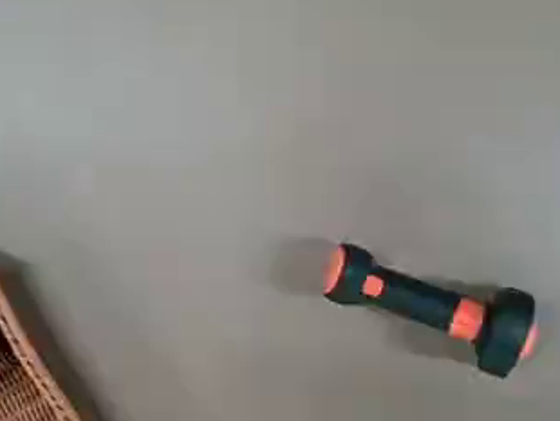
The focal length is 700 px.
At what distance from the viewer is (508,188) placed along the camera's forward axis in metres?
0.622

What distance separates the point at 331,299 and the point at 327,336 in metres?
0.074

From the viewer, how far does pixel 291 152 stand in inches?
24.20

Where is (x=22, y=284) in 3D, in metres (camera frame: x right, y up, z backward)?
(-0.226, -0.065, -0.609)

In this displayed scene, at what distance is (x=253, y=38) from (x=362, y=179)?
0.500 feet

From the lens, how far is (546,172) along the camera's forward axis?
62.2 centimetres

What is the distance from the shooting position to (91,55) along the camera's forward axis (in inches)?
23.80

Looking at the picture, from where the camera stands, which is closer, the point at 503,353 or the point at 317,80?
the point at 503,353

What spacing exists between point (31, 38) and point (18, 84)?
0.040 meters

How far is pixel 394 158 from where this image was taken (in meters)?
0.618

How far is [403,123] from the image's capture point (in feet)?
2.025

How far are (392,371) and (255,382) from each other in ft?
0.407

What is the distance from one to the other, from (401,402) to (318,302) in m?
0.119

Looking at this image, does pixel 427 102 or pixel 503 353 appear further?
pixel 427 102

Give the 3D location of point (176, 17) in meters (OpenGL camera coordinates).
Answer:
(-0.088, 0.163, -0.606)

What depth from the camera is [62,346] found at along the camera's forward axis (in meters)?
0.612

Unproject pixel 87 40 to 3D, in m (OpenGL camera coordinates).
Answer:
(-0.164, 0.144, -0.604)

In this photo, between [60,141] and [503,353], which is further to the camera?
[60,141]

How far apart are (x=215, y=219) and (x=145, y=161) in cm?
7.9

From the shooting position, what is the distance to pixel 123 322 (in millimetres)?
614

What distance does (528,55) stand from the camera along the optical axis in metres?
0.618
